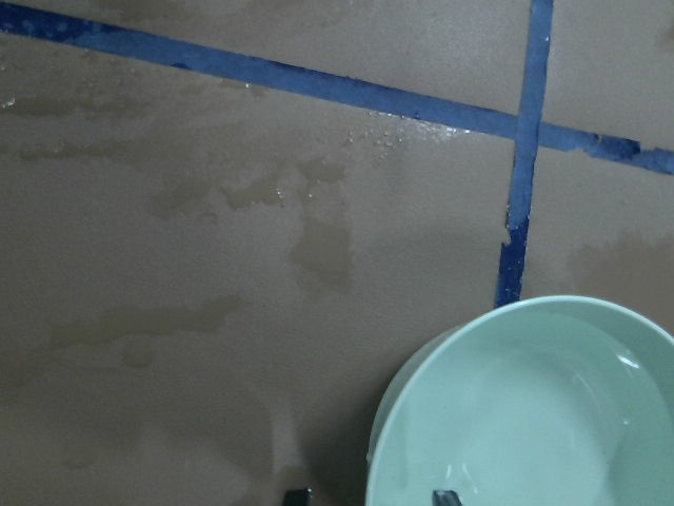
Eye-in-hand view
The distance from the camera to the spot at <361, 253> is 179 millimetres.
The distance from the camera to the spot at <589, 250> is 195 millimetres.
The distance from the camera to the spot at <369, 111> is 182 millimetres.
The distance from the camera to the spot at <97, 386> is 162 millimetres.
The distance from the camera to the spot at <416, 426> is 168 millimetres.
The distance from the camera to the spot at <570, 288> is 193 millimetres.
